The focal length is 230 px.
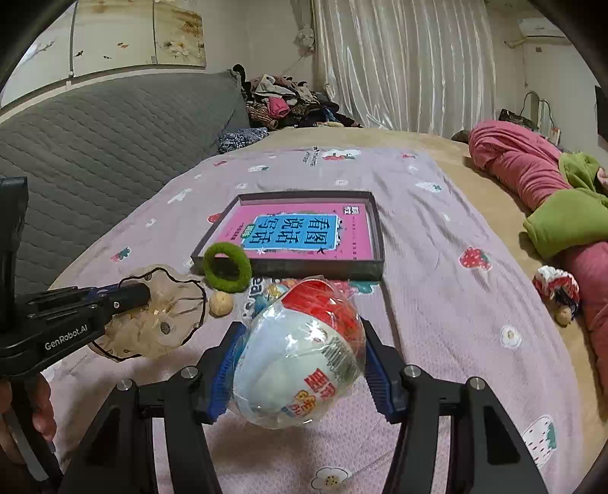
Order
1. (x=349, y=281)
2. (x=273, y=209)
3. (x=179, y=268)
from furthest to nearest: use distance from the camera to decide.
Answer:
(x=273, y=209)
(x=179, y=268)
(x=349, y=281)

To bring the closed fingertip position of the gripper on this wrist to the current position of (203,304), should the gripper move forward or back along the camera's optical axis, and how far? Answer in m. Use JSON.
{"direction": "forward", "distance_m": 0.046}

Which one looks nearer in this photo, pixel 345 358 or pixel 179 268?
pixel 345 358

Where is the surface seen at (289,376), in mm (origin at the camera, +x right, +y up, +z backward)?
(-4, -39, -77)

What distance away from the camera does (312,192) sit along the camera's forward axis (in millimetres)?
488

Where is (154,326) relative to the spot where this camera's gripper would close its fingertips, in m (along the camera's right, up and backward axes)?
(-0.109, -0.008, -0.012)

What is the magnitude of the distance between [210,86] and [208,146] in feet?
1.552

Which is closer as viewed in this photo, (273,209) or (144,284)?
(144,284)

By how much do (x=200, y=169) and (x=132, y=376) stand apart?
80.6 cm

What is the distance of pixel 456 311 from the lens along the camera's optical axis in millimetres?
241

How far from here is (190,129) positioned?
0.942 meters

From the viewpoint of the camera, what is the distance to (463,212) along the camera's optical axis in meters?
0.422

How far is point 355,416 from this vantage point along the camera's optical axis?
172 mm

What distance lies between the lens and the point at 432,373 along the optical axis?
18.9 centimetres

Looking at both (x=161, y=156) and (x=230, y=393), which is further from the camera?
(x=161, y=156)

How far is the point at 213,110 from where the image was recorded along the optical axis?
1106 mm

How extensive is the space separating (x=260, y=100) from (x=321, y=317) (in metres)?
2.033

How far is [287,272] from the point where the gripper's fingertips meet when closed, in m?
0.209

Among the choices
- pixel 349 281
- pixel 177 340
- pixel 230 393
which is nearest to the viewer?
pixel 230 393

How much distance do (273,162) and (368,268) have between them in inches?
23.52

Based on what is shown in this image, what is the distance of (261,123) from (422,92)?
5.946 feet

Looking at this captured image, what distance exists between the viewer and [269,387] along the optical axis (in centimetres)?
7.6

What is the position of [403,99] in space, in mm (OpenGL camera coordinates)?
(1084, 1768, -1847)

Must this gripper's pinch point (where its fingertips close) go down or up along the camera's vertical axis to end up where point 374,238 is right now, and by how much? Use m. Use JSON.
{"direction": "up", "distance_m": 0.081}

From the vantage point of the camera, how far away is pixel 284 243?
0.398m

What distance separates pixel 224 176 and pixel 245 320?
583 millimetres

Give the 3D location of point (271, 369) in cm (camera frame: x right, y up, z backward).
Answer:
(-1.1, -3.8, -7.8)
